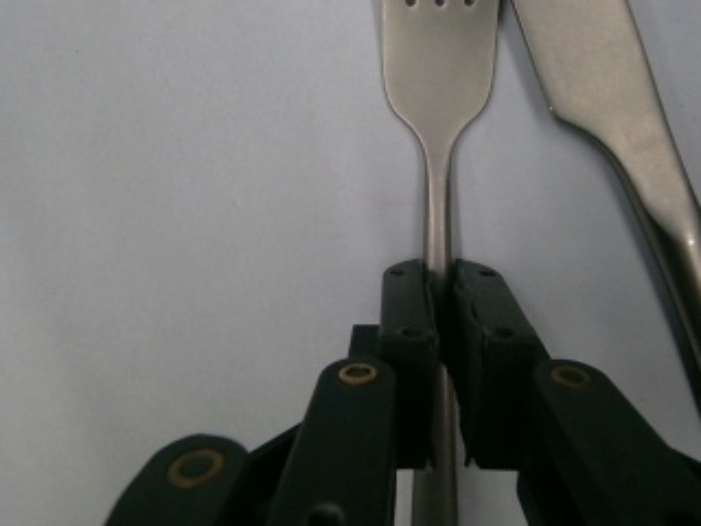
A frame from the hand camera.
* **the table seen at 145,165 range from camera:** 10.4 centimeters.
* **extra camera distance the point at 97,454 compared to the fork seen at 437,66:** 3.5 centimeters.
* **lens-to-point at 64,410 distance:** 11.5 centimeters.
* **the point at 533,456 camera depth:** 6.6 centimeters.
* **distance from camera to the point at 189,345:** 11.0 centimeters.
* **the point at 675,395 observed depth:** 10.2 centimeters.
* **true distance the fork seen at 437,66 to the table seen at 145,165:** 6.4 centimeters.
